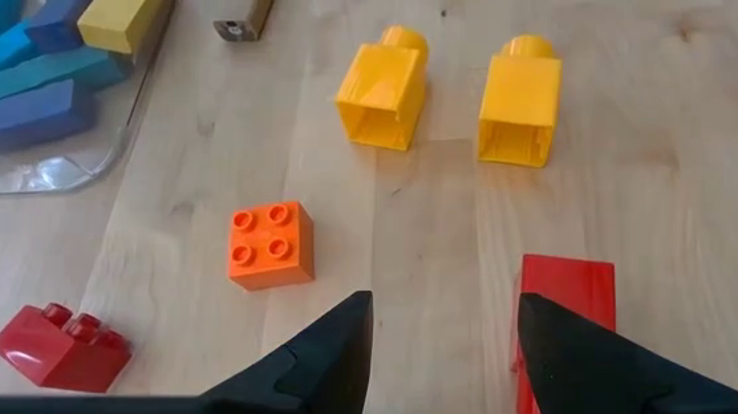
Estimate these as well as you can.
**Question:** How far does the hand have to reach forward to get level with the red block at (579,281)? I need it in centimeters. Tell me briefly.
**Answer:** 3.8 centimetres in the pointing direction.

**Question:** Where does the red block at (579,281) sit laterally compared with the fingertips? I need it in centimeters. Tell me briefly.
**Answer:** 4.9 centimetres right, roughly.

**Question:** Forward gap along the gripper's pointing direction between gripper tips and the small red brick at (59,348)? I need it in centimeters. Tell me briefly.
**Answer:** 4.1 centimetres along the approach axis.

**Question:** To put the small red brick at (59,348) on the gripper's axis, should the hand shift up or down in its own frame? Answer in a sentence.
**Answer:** Shift down.

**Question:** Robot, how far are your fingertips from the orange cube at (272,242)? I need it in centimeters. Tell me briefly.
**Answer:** 9.9 centimetres away.

